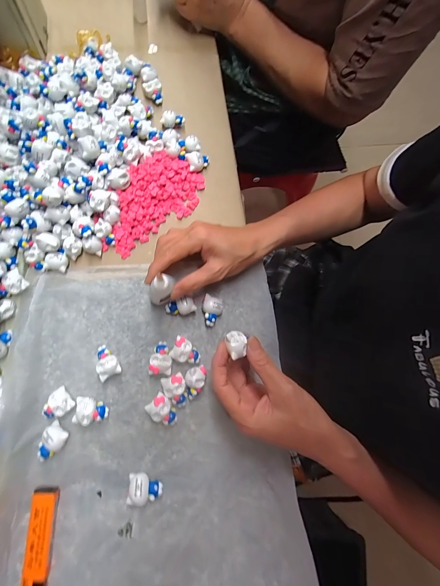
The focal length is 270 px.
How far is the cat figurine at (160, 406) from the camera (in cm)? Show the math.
Edge pixels: (152, 401), (174, 423)
Actual size ≈ 3.5 cm
Size in pixels = √((174 - 152)² + (423 - 401)²) = 31 px
Distance = focal length · actual size / size in pixels = 270 · 3.5 / 31 = 30.5 cm
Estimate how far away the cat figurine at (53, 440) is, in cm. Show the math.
Edge pixels: (38, 457), (68, 431)
Actual size ≈ 4.1 cm
Size in pixels = √((68 - 38)² + (457 - 431)²) = 40 px
Distance = focal length · actual size / size in pixels = 270 · 4.1 / 40 = 27.7 cm
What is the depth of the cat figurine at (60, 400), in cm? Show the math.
Edge pixels: (42, 414), (70, 394)
Actual size ≈ 3.7 cm
Size in pixels = √((70 - 42)² + (414 - 394)²) = 34 px
Distance = focal length · actual size / size in pixels = 270 · 3.7 / 34 = 29.4 cm
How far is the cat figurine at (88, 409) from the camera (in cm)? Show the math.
Edge pixels: (75, 411), (108, 411)
Actual size ≈ 3.7 cm
Size in pixels = 108 - 75 = 33 px
Distance = focal length · actual size / size in pixels = 270 · 3.7 / 33 = 30.3 cm
